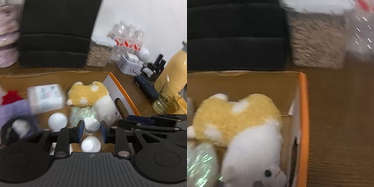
Question: Please report the distance between the lens and the woven basket at column 317, row 42. Measure in centimetres. Tell me briefly.
Answer: Approximately 39.8 cm.

Question: For my depth test, please say which of the orange-rimmed cardboard box at column 304, row 124 and the surface at column 370, row 31 is the farther object. Tell me briefly.
Answer: I'd go with the surface at column 370, row 31.

Question: Checking: how far is the glittery pouch at column 188, row 168 from my camera right now? Measure in centimetres. Tell me briefly.
Answer: About 19.6 cm from the camera.

Question: please estimate depth for the surface at column 250, row 49
Measure in centimetres. Tell me briefly.
Answer: Roughly 41.3 cm.

Question: So is the surface at column 191, row 4 further from the camera than 92 cm, would you say? True or false?
Answer: False.

Question: Camera-to-surface at column 336, row 89 range? Measure in centimetres. Tell me briefly.
Answer: It's about 37.4 cm away.

Question: Guess how far the surface at column 306, row 39 is from the lens. Measure in centimetres. Tell me briefly.
Answer: Maybe 39.8 cm.

